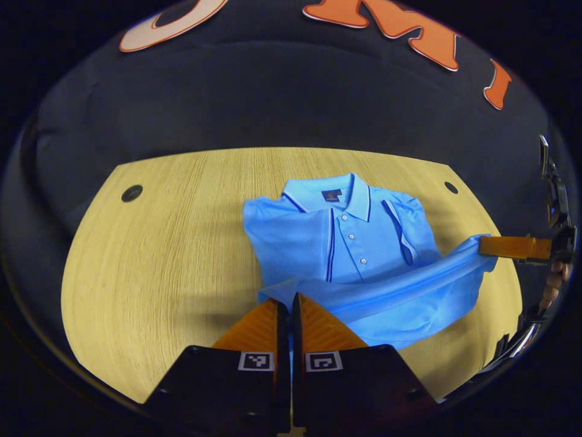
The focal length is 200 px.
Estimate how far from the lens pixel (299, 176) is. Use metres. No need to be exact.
Around 0.40m.
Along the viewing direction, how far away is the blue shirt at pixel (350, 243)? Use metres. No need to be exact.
Somewhere near 0.30m.
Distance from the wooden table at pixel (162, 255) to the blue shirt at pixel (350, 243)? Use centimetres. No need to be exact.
My estimate is 30cm.
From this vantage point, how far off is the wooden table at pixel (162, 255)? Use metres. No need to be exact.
About 0.25m from the camera.
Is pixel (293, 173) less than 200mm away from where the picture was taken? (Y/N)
N
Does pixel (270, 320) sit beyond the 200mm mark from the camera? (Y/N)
N
